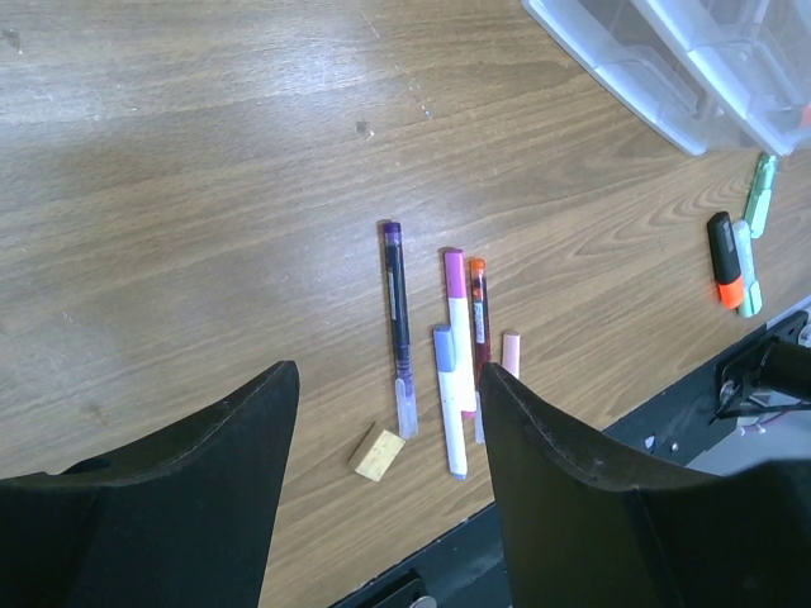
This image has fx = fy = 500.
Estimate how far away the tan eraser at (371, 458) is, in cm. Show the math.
True span: about 3.3 cm
Endpoints: (359, 475), (390, 432)
Span in the image = sqrt((390 - 359)^2 + (475 - 432)^2) = 53 px
Distance = focal length * true span / span in the image = 500 * 3.3 / 53 = 31.1 cm
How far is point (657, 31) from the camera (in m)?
0.276
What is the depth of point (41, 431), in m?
0.226
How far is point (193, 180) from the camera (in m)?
0.233
